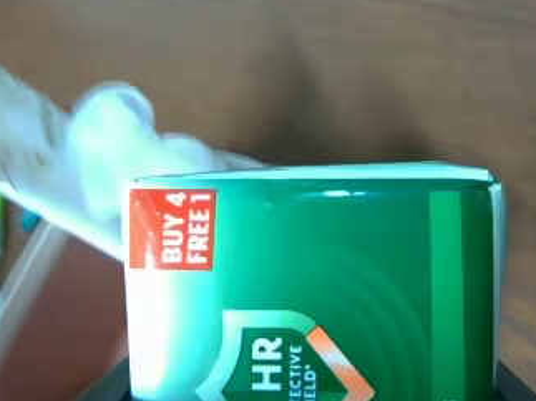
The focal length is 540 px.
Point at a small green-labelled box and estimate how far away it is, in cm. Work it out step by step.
Pixel: (317, 272)
Opposite edges: (130, 335), (497, 328)
Apparent size = sqrt((497 - 130)**2 + (335 - 328)**2) = 367 px
True size ~ 4.9 cm
Depth = focal length * true size / apparent size = 540 * 4.9 / 367 = 7.2 cm
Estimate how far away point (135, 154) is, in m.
0.195
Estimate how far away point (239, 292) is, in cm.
7.1
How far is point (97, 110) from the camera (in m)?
0.197
